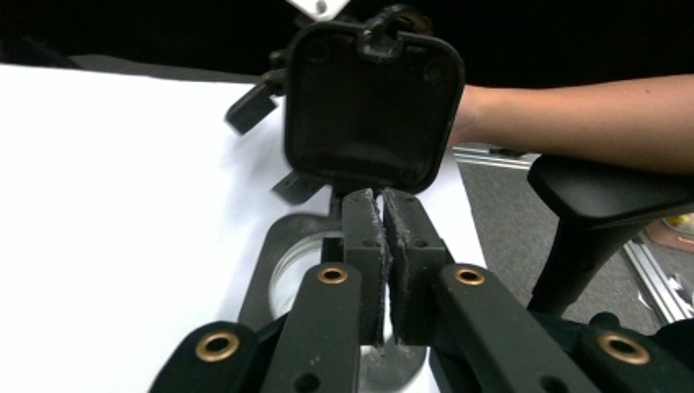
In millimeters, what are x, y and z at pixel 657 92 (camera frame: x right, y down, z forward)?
(270, -91, 307)

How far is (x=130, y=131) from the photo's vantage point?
0.325m

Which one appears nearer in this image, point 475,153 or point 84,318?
point 84,318

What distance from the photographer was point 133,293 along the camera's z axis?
224 millimetres

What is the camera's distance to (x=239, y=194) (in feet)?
0.944

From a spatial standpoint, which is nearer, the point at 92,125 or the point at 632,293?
the point at 92,125

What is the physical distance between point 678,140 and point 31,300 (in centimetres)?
50.1

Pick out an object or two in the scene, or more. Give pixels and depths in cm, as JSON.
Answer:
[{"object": "upright black square lid", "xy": [372, 99], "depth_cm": 15.5}, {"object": "forearm", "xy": [573, 123], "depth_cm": 30.6}]

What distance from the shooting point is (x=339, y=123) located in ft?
0.537

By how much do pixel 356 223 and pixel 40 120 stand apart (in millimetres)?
374

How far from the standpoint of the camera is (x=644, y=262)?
108.6 cm

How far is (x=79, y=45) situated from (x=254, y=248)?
1430mm

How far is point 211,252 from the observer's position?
0.817ft

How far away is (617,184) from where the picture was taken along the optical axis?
0.326 m

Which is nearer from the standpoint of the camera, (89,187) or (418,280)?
(418,280)

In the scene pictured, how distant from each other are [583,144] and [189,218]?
1.120 ft

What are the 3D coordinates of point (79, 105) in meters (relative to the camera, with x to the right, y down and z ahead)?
(-0.260, -0.089, 0.343)

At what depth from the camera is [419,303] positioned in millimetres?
80
